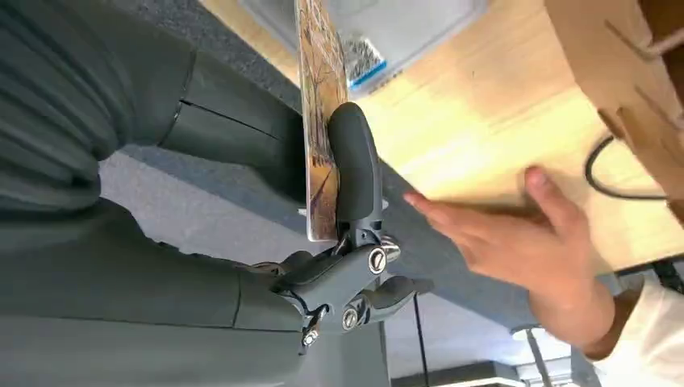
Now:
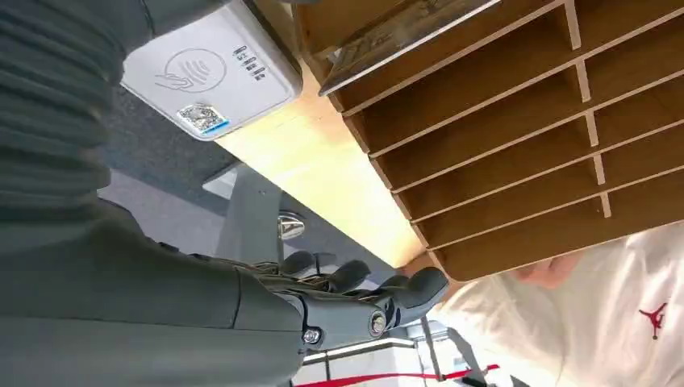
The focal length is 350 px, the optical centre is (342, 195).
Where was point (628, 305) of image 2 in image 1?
out of view
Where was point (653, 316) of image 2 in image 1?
out of view
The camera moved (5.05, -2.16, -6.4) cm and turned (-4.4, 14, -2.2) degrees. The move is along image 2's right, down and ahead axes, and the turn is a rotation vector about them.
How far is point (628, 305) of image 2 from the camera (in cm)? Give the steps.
In image 1: out of view, so can't triangulate
Depth by eye ≈ 55.4 cm
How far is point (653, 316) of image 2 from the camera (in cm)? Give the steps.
In image 1: out of view, so can't triangulate
Depth by eye ≈ 55.2 cm
